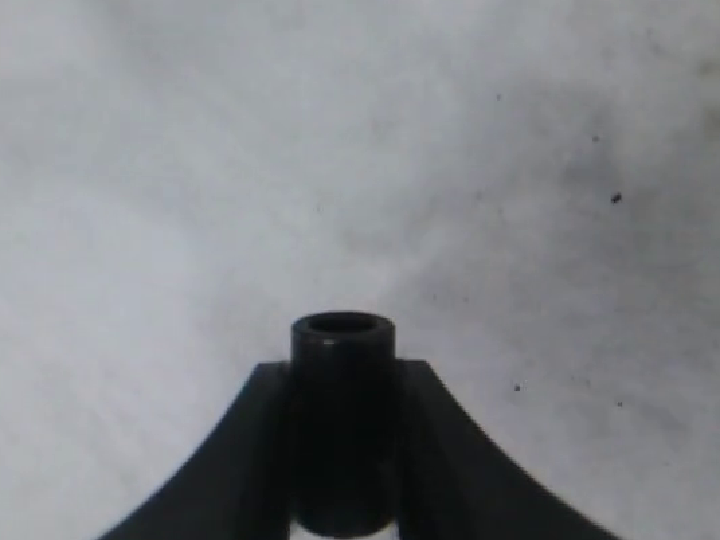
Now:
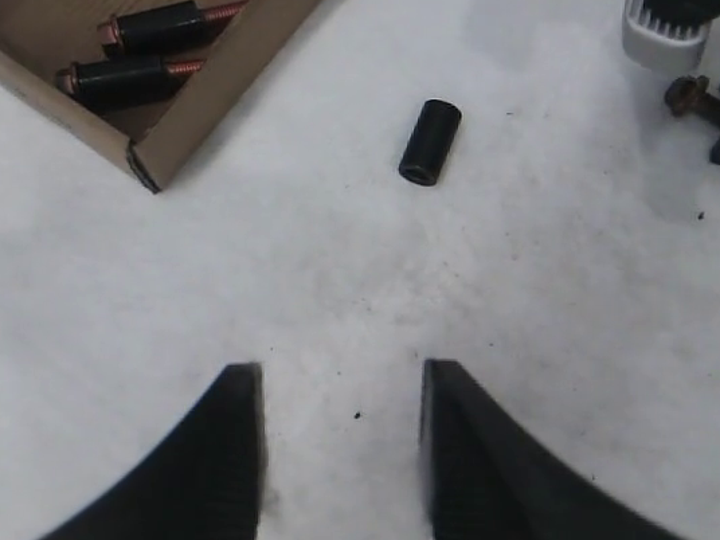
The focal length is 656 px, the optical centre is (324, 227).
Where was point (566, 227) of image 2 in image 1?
out of view
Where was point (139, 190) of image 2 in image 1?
out of view
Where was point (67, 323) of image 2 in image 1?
[223, 42]
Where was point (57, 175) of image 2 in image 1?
out of view
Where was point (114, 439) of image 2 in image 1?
[283, 201]
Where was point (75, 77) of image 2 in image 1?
out of view
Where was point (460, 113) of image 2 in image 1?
out of view
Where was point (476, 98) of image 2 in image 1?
out of view
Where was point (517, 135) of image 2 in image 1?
out of view
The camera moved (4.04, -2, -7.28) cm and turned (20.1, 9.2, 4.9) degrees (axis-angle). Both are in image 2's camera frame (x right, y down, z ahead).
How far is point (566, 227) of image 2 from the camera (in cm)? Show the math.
Same point in image 1: out of view, so can't triangulate
Depth: about 28.8 cm
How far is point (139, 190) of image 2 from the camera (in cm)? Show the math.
Same point in image 1: out of view, so can't triangulate
Depth: about 28.2 cm
